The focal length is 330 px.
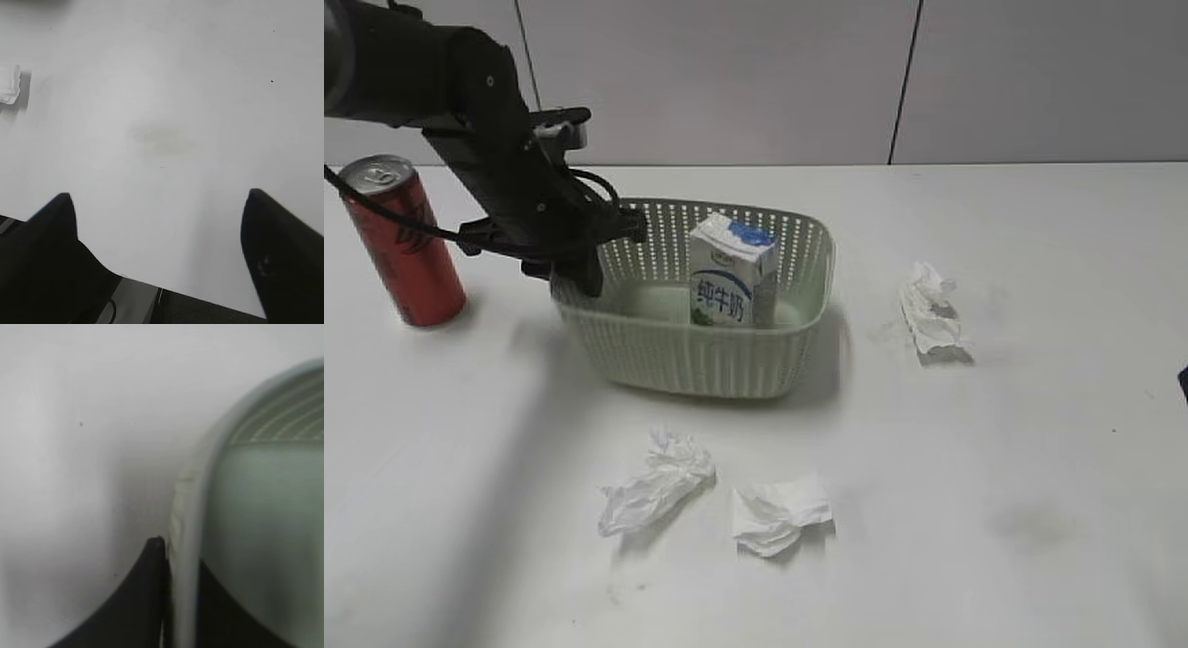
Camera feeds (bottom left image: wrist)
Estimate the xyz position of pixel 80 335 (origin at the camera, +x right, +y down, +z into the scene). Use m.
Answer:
(-0.036, -0.067, 0.147)

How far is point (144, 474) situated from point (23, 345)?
7.8cm

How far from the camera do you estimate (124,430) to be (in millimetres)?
153

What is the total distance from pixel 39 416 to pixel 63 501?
40 millimetres

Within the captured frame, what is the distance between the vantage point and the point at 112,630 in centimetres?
6.8

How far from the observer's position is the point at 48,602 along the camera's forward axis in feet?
0.516

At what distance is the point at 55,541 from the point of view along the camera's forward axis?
6.10 inches

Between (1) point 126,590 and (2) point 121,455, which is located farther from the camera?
(2) point 121,455

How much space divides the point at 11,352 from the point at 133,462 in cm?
7.2

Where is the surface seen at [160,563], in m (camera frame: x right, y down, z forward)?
(-0.001, 0.023, 0.100)

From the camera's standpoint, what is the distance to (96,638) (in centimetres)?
6.5

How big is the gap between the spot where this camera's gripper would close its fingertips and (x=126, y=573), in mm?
45

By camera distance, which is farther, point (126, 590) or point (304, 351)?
point (304, 351)

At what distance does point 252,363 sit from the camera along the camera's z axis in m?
0.156

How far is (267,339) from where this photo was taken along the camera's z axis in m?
0.155

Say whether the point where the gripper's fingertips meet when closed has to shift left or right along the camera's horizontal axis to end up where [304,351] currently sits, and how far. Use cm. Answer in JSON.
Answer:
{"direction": "right", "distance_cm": 6.5}

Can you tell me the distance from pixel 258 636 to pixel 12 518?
0.123 metres

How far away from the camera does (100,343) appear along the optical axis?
5.84 inches

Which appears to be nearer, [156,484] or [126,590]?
[126,590]

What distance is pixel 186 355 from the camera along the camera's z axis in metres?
0.152

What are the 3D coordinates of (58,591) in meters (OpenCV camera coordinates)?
(-0.048, 0.049, 0.157)

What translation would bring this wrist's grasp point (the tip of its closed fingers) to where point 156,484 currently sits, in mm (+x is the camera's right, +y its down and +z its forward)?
(-5, -30, 36)

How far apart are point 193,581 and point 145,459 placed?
78 mm

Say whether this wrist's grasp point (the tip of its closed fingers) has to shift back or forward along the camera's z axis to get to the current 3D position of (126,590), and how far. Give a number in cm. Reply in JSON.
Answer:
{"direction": "back", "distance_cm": 3.6}

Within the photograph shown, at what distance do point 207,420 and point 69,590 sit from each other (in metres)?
0.103
